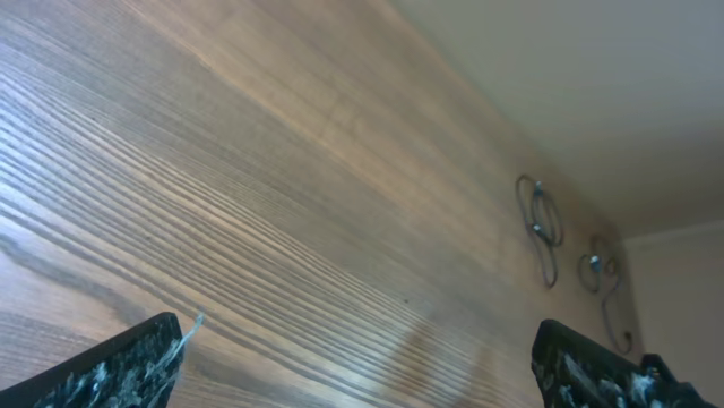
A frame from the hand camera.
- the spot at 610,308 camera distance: 31.9 inches
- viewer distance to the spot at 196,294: 12.5 inches
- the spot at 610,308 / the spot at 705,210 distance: 15.2 inches
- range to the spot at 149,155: 12.9 inches
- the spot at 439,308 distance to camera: 19.2 inches
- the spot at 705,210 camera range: 35.8 inches
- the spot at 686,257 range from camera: 36.8 inches
